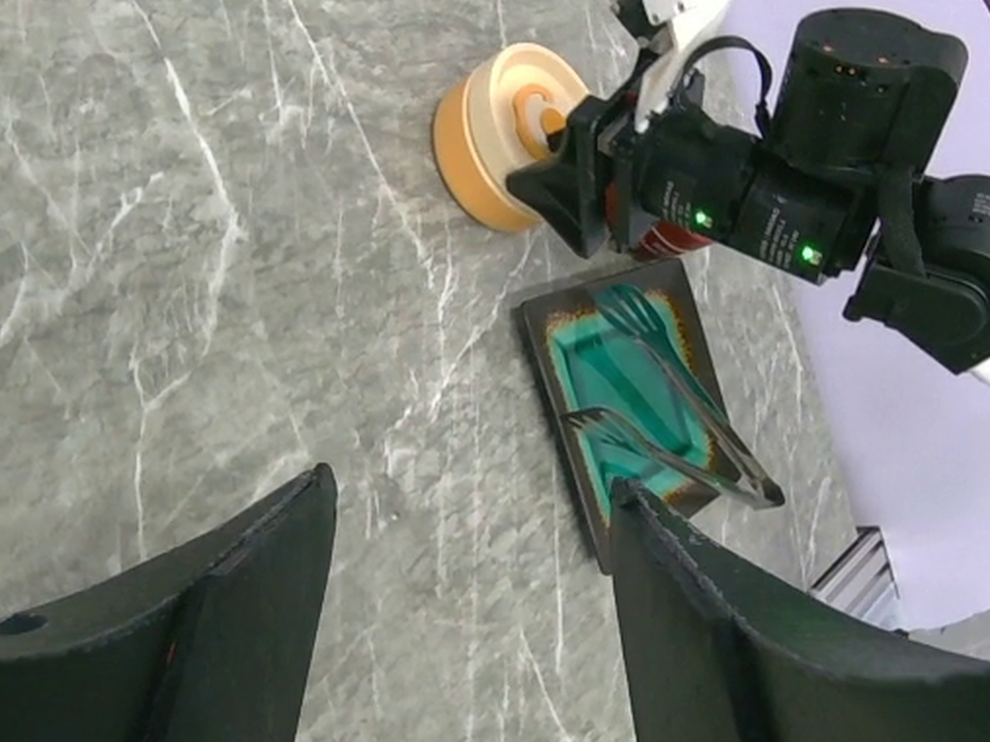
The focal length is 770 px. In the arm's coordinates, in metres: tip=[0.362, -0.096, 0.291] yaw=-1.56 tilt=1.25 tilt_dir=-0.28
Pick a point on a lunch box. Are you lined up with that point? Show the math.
Lunch box: pixel (500, 131)
Going straight down, the gripper lands at: (95, 549)
Error right in the image ≈ 0.184 m
Error up in the image ≈ 0.270 m
Image right, in the arm's axes = (cos(yaw), sin(yaw)) = (cos(-1.56), sin(-1.56)) = (0.011, -1.000)
Image up, in the arm's axes = (-sin(yaw), cos(yaw)) = (1.000, 0.011)
Move = error right · image right + error up · image up = 0.184 · (0.011, -1.000) + 0.270 · (1.000, 0.011) = (0.272, -0.181) m
New position = tip + move = (0.362, -0.096) + (0.272, -0.181) = (0.634, -0.277) m
Distance to move = √(0.272² + (-0.181)²) = 0.327 m
Lined up (within 0.02 m)? 0.327 ≥ 0.02, so no
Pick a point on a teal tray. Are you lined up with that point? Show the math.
Teal tray: pixel (553, 366)
Going straight down, the gripper lands at: (95, 549)
Error right in the image ≈ 0.281 m
Error up in the image ≈ 0.146 m
Image right, in the arm's axes = (cos(yaw), sin(yaw)) = (cos(-1.56), sin(-1.56)) = (0.011, -1.000)
Image up, in the arm's axes = (-sin(yaw), cos(yaw)) = (1.000, 0.011)
Move = error right · image right + error up · image up = 0.281 · (0.011, -1.000) + 0.146 · (1.000, 0.011) = (0.149, -0.279) m
New position = tip + move = (0.362, -0.096) + (0.149, -0.279) = (0.511, -0.375) m
Distance to move = √(0.149² + (-0.279)²) = 0.316 m
Lined up (within 0.02 m)? 0.316 ≥ 0.02, so no
